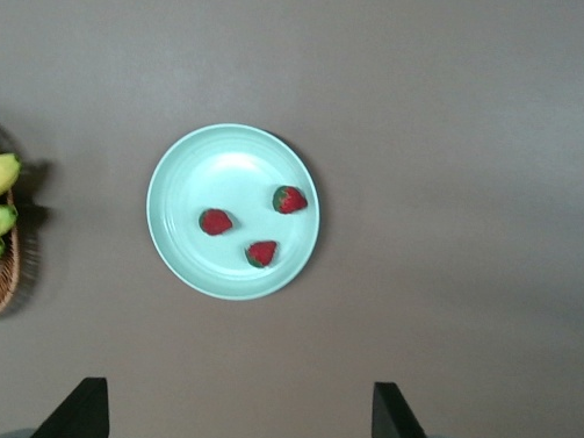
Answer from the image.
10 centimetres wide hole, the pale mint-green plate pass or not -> no
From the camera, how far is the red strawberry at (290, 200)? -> around 48.5 centimetres
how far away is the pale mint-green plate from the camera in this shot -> around 51.5 centimetres
